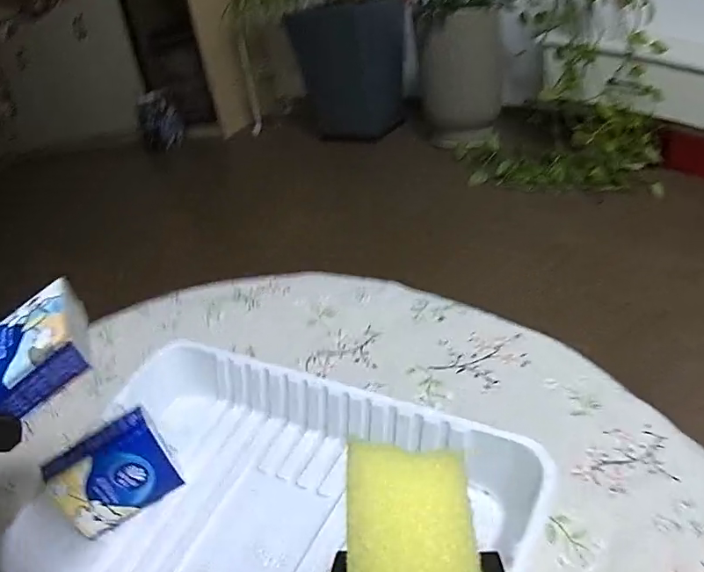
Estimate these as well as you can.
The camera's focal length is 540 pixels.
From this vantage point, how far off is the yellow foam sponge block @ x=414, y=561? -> roughly 8.6 centimetres
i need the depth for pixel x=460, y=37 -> roughly 152.7 centimetres
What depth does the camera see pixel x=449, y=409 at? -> roughly 30.9 centimetres
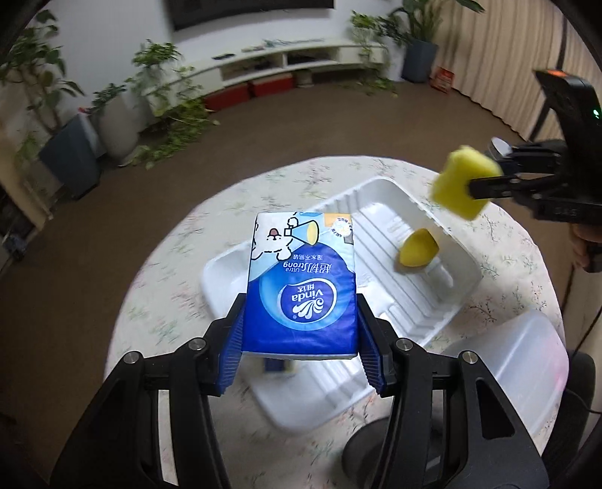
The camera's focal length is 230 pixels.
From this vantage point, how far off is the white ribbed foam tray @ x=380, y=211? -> roughly 30.4 centimetres
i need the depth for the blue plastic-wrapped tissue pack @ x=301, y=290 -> roughly 10.0 centimetres
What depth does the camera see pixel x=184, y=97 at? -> roughly 114.8 centimetres
